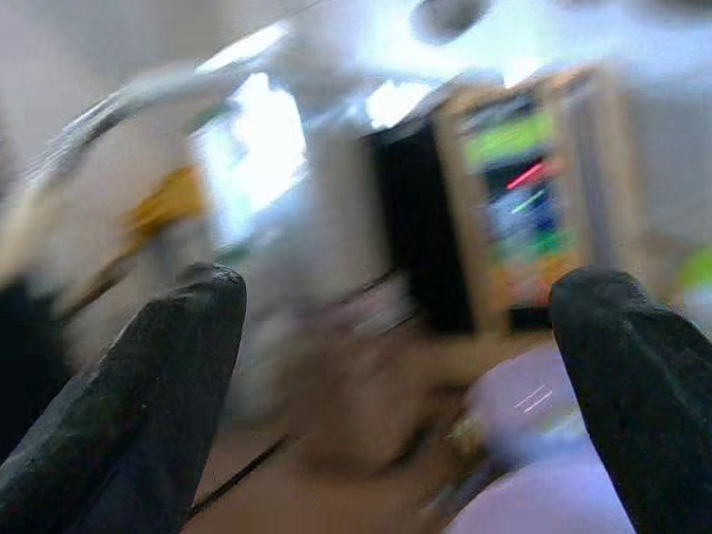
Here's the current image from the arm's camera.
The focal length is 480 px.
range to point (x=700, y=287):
41 centimetres
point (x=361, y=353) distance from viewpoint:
37 centimetres
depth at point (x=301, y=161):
36 centimetres
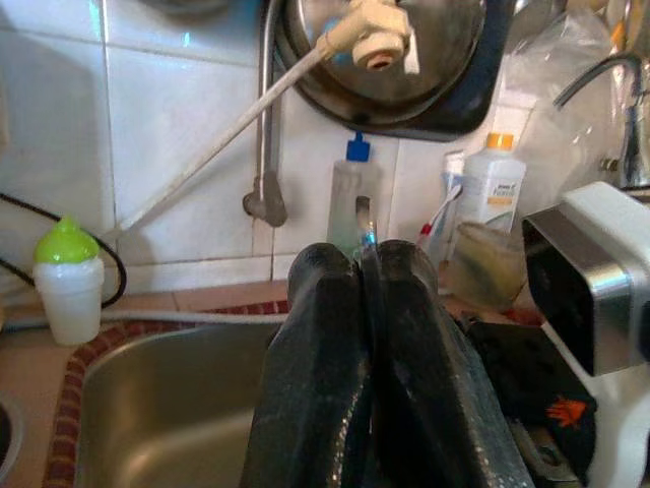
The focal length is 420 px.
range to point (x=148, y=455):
43 centimetres
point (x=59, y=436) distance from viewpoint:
28 centimetres
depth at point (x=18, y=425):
28 centimetres
